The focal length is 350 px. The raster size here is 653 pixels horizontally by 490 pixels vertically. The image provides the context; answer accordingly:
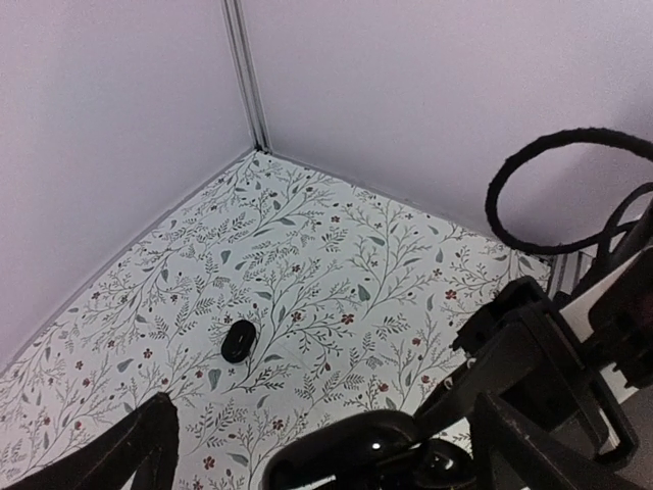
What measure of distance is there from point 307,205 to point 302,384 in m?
0.35

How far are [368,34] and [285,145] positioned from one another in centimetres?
37.9

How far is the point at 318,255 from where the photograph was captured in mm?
580

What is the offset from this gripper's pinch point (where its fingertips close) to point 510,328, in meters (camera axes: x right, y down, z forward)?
(0.073, -0.017, 0.027)

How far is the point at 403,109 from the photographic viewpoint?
57.5 cm

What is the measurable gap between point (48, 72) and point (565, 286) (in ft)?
3.00

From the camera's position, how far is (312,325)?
1.614ft

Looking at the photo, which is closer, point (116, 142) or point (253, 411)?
point (253, 411)

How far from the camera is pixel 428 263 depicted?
21.53 inches

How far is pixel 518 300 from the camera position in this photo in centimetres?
14.1

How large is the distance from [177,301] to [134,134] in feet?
1.08

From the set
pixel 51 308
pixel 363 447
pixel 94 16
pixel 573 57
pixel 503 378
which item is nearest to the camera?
pixel 363 447

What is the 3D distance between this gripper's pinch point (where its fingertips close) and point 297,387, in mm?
366

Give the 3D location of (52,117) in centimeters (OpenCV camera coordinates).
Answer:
(-44.9, -20.2, 43.2)

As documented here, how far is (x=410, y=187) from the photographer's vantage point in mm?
676

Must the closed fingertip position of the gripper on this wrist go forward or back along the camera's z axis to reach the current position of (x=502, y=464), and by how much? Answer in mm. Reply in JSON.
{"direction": "back", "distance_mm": 18}

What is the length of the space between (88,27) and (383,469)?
67.1cm

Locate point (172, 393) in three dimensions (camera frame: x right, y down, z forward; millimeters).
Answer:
(-213, 217, 430)

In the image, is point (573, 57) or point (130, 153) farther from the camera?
point (130, 153)

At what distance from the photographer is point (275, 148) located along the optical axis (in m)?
0.85

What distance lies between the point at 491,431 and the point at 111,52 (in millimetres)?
687

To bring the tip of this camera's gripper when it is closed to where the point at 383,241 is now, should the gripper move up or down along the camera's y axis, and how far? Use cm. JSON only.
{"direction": "up", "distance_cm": 5.0}

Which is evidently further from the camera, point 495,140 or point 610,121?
point 495,140

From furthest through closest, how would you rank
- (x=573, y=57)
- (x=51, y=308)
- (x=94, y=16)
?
1. (x=51, y=308)
2. (x=94, y=16)
3. (x=573, y=57)

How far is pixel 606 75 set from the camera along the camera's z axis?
32.2cm

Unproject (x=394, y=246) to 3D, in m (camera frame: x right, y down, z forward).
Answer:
(0.119, 0.011, 0.578)

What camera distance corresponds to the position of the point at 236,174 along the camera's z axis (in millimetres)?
767
